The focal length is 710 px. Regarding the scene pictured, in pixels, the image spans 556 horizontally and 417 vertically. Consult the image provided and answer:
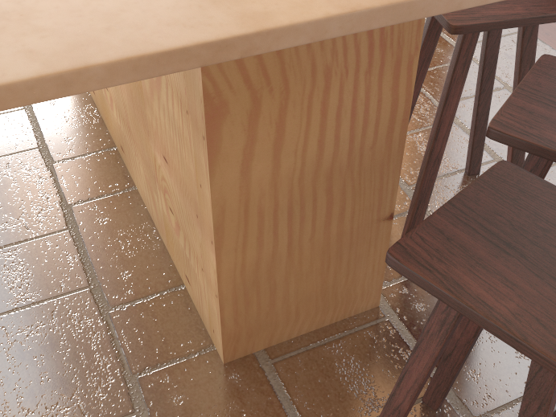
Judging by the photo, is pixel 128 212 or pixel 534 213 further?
pixel 128 212

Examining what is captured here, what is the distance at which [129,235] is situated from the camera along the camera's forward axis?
2.52 metres

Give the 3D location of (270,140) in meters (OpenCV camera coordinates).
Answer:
(-0.02, -0.16, 1.64)

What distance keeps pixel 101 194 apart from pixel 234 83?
4.34 ft

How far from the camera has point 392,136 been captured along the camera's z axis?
181 cm

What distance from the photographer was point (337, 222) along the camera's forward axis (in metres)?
1.93

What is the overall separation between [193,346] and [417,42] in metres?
1.11

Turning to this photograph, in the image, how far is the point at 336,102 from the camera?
166 centimetres

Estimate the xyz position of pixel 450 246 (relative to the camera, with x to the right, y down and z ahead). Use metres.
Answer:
(0.31, 0.07, 1.28)

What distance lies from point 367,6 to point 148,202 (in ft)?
5.24

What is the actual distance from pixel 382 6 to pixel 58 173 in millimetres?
1954

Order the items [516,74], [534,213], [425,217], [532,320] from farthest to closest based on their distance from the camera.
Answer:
[425,217] → [516,74] → [534,213] → [532,320]

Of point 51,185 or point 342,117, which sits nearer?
point 342,117

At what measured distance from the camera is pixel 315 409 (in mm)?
1998

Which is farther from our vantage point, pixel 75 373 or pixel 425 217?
pixel 425 217

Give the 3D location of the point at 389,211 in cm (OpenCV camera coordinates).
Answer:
(32, 1, 200)

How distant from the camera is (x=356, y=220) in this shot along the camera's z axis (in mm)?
1960

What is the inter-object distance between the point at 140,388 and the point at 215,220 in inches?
24.9

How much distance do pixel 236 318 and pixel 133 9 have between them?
111 centimetres

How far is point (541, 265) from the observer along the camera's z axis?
124 cm

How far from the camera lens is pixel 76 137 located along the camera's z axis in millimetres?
2942

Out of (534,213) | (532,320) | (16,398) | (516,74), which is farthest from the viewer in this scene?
(516,74)

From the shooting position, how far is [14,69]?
3.11 feet
